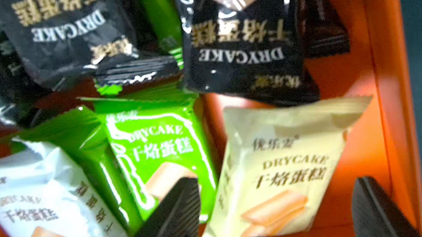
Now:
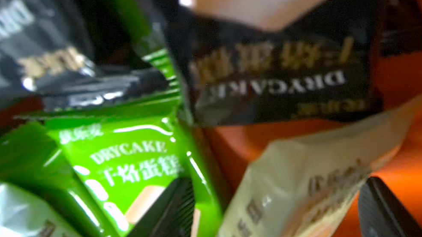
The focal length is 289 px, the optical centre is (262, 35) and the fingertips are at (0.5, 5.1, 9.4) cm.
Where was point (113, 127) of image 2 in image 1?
[146, 114]
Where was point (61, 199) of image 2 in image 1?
[93, 169]
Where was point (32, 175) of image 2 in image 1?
[75, 147]
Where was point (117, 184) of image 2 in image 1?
[142, 159]
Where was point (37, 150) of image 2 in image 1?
[81, 129]
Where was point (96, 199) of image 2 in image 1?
[122, 172]
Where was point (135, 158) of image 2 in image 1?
[159, 138]
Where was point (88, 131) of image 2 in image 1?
[127, 115]
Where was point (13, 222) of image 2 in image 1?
[60, 177]
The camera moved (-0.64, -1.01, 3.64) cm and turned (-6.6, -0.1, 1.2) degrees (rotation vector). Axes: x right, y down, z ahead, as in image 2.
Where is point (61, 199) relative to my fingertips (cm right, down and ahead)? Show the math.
Match in image 1: (93, 169)
Lens distortion: small
Corrected for the turn = (93, 169) rotated by (6.6, 0.1, -1.2) degrees = (104, 134)
Parallax in y = 134 - 199 = -65 px
Pixels from centre = 134 - 35 = 99 px
Depth = (focal length * move down - pixels from centre * move ahead) / parallax = (289 * (-1.01) - 99 * 3.64) / (-65) = (-291.89 - 360.36) / (-65) = -652.25 / (-65) = 10.0 cm
Right of the camera: about -7.0 cm
Down from the camera: about 5.3 cm
Offset = (right, down, depth) - fingertips = (-7.0, 5.3, 10.0) - (0.5, 5.1, 9.4) = (-7.5, 0.2, 0.6) cm
Between the fingers? no
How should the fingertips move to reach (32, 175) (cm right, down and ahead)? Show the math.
Match in image 1: (75, 147)
Lens distortion: small
Corrected for the turn = (75, 147) rotated by (6.6, 0.1, -1.2) degrees = (85, 114)
Parallax in y = 114 - 175 = -61 px
Pixels from centre = 114 - 35 = 79 px
Depth = (focal length * move down - pixels from centre * move ahead) / parallax = (289 * (-1.01) - 79 * 3.64) / (-61) = (-291.89 - 287.56) / (-61) = -579.45 / (-61) = 9.5 cm
Right of the camera: about -7.6 cm
Down from the camera: about 4.3 cm
Offset = (right, down, depth) - fingertips = (-7.6, 4.3, 9.5) - (0.5, 5.1, 9.4) = (-8.1, -0.8, 0.1) cm
Between the fingers? no
